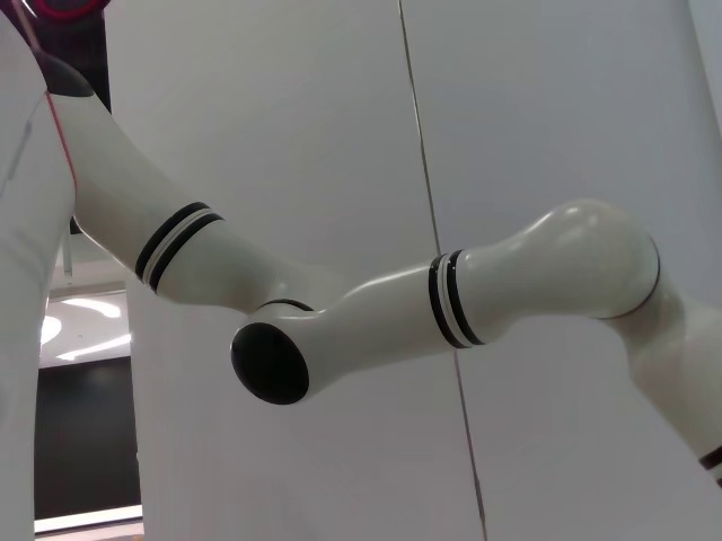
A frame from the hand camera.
- the surface at <318, 488> distance to camera: 0.848 m
- measured depth of the surface at <431, 420>: 0.870 m
- camera-to-surface at <505, 124> distance: 0.938 m
- camera-to-surface at <442, 228> distance: 0.911 m
- the surface at <627, 107> distance to camera: 0.944 m
